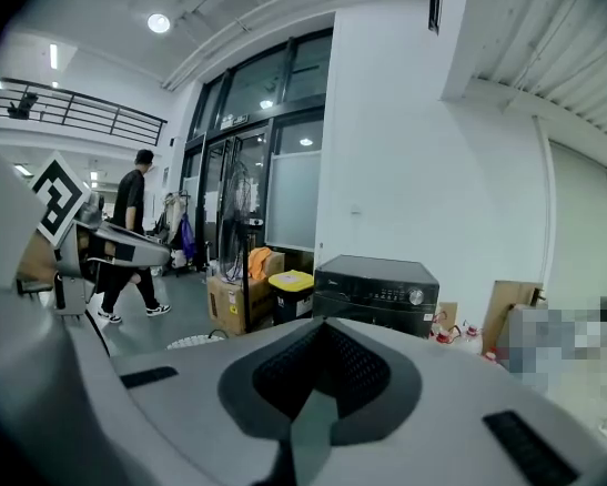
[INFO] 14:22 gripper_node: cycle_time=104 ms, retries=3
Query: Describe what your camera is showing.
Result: A bright indoor space with white walls, where a person in dark clothes walks near tall dark-framed glass doors, with a fan, boxes, a bin and a black front-loading appliance against the wall.
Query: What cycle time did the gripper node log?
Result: 104 ms
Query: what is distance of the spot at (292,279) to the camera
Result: 1503 millimeters
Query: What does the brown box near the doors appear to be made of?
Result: Cardboard, it seems.
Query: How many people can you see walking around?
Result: I can see one person.
